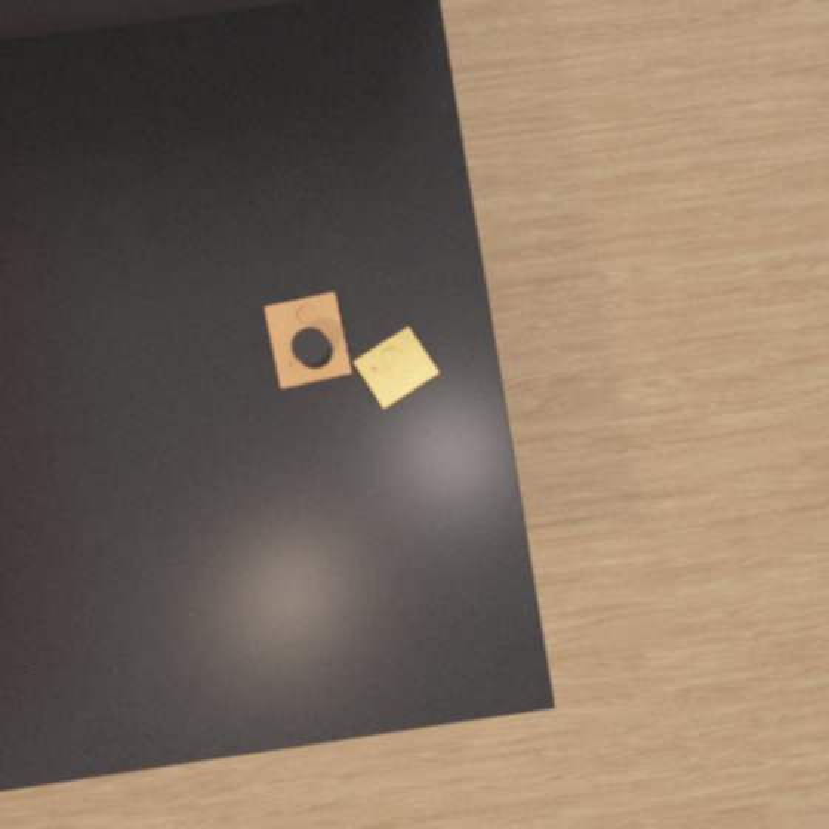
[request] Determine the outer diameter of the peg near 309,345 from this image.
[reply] Approx. 46 mm
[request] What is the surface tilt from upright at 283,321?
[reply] Approx. 90 deg
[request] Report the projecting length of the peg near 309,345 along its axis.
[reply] Approx. 32 mm
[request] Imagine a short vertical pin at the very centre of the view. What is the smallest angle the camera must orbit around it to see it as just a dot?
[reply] Approx. 6 deg
